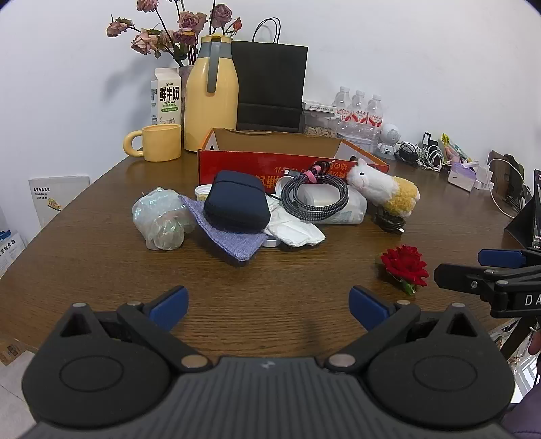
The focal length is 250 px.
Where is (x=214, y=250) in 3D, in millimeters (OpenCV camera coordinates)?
(-60, 27, 275)

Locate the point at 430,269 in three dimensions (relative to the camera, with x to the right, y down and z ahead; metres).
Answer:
(0.209, 0.057, 0.276)

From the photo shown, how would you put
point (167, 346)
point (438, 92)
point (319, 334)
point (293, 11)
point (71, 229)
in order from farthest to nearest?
point (438, 92) → point (293, 11) → point (71, 229) → point (319, 334) → point (167, 346)

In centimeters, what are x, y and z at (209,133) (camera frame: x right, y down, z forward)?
(-12.1, -18.9, 48.4)

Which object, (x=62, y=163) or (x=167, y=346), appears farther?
(x=62, y=163)

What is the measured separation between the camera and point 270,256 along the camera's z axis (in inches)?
10.82

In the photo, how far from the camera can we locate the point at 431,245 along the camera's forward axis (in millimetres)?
328

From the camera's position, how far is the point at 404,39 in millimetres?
662

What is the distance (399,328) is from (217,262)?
0.209 metres

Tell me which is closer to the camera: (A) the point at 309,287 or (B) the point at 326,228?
(A) the point at 309,287

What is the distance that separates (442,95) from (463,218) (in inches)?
27.50

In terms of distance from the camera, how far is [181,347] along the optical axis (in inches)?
2.58

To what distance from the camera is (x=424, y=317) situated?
0.082 meters

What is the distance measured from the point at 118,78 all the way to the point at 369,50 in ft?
2.990

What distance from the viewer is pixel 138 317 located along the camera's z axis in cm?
8.0

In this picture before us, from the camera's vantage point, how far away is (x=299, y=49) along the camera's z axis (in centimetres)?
60.3

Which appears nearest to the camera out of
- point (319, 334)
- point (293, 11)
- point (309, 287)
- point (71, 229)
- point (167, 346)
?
point (167, 346)

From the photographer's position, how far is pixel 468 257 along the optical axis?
1.010 ft

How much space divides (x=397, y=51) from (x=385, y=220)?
0.802 m

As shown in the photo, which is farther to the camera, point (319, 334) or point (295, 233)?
point (295, 233)

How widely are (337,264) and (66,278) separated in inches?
11.75

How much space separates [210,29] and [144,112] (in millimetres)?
395

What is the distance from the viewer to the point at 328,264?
0.887ft
